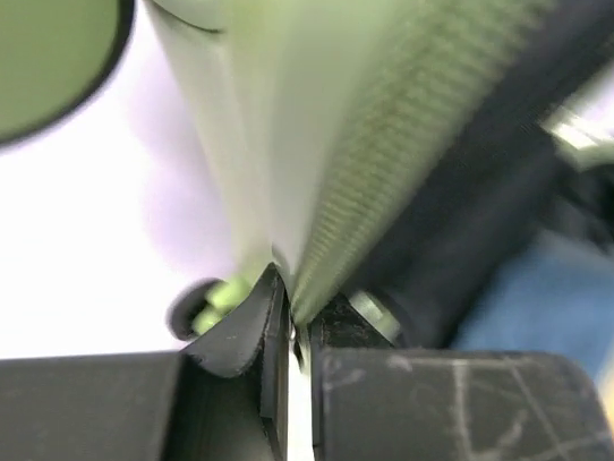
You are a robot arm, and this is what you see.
Q: Estimate the camera's range to the spot at pixel <433, 232>. Roughly is fine.
A: 0.40 m from the camera.
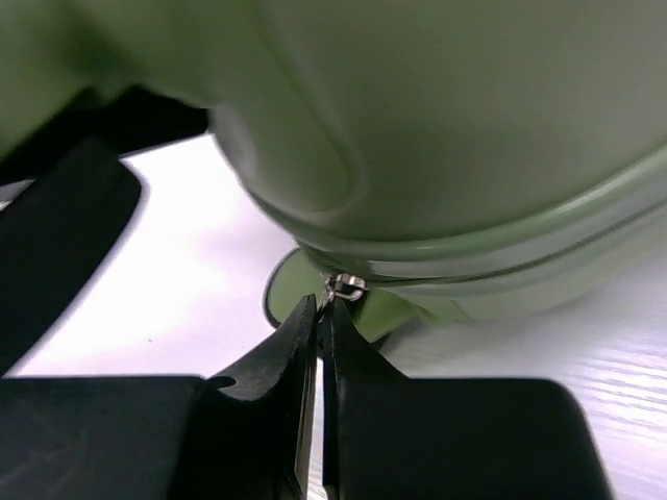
Q: Estimate the camera's range to the spot at pixel <68, 110>. Roughly is fine.
A: 0.08 m from the camera.
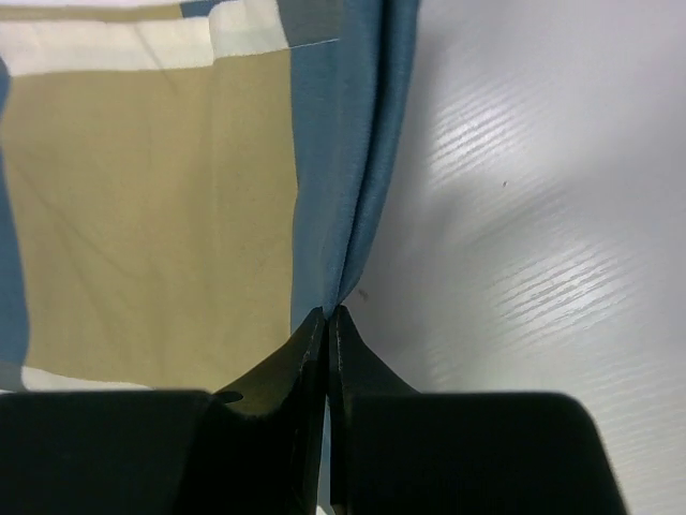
Q: Estimate the camera's range to the spot at pixel <150, 224>. Roughly is fine.
A: 0.23 m from the camera.
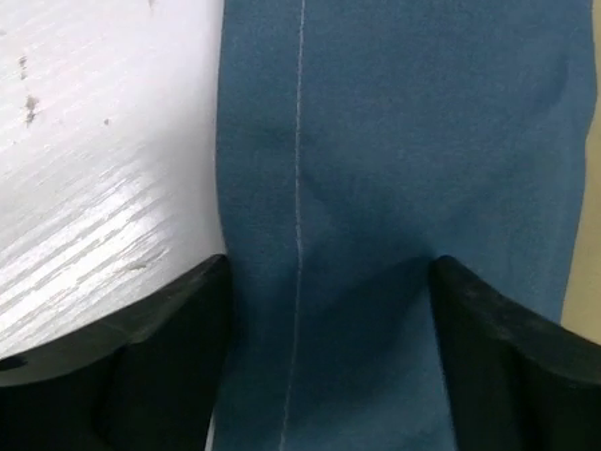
Q: Estimate the camera's range to the spot at pixel <155, 47>. Roughly is fine.
A: 0.13 m from the camera.
